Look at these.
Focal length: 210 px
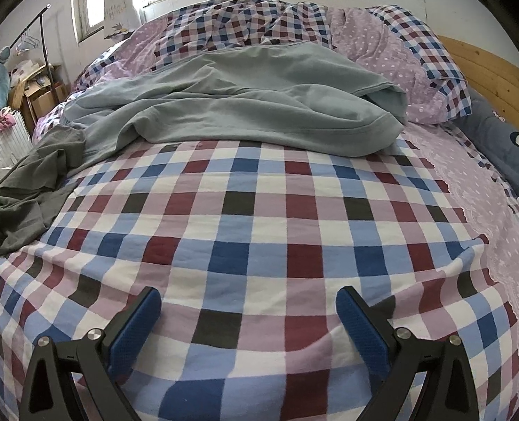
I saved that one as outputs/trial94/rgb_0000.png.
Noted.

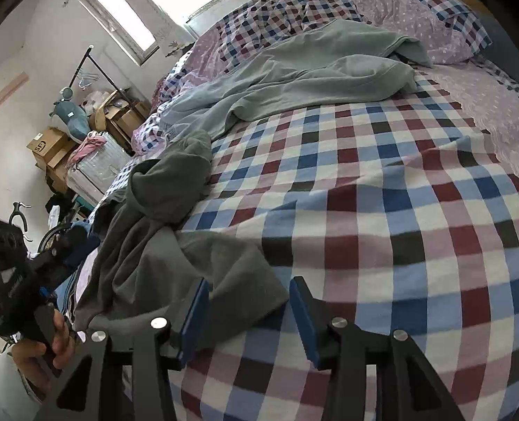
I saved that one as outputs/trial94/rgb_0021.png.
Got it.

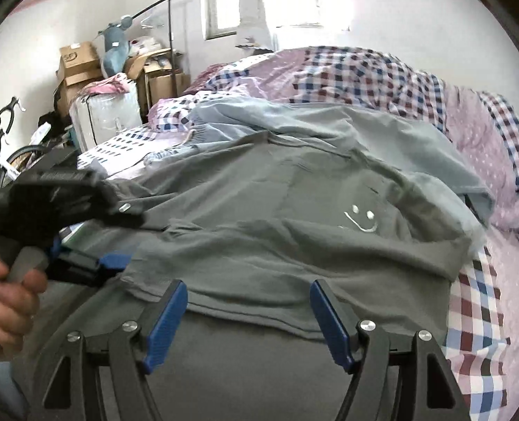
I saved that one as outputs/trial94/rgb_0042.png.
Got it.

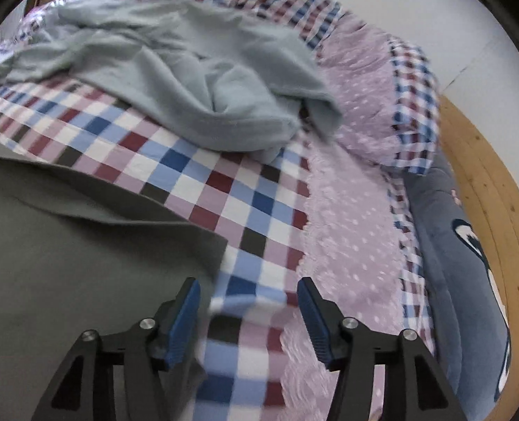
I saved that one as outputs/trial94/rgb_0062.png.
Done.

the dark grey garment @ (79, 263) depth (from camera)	3.9 inches
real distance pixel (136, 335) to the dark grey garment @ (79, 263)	3.2 inches
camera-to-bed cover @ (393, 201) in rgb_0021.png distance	5.9 inches
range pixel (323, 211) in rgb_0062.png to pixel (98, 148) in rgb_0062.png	10.3 inches
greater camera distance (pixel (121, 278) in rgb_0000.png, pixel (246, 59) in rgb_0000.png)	pixel (246, 59) in rgb_0000.png
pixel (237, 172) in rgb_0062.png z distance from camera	9.0 inches
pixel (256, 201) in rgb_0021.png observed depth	8.7 inches
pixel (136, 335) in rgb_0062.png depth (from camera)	2.4 inches
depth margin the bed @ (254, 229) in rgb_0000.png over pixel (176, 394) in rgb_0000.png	3.5 inches
